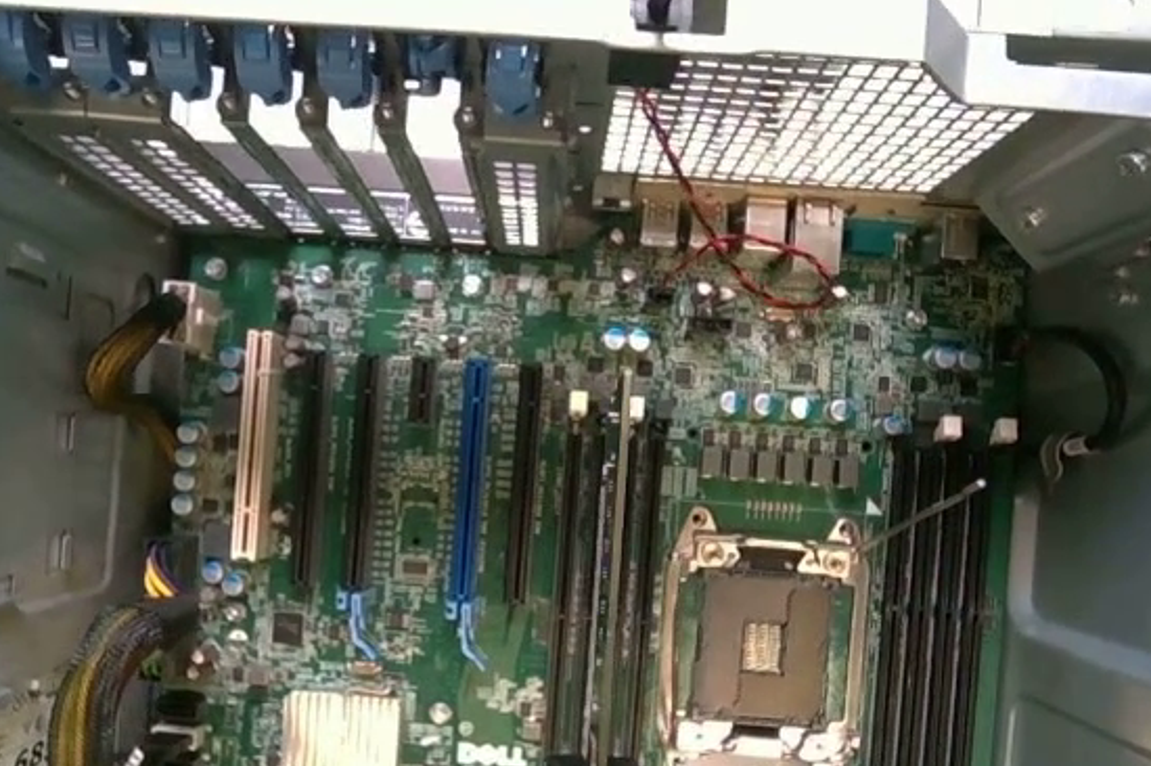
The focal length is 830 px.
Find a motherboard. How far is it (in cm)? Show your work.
Pixel: (513, 511)
Edge pixels: (196, 582), (1006, 550)
Size in pixels = sqrt((1006 - 196)**2 + (582 - 550)**2) = 811 px
Physical size ~ 31.3 cm
Distance = focal length * physical size / size in pixels = 830 * 31.3 / 811 = 32.0 cm
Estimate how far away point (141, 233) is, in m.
0.298
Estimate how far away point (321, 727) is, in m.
0.311
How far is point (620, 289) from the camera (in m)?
0.318
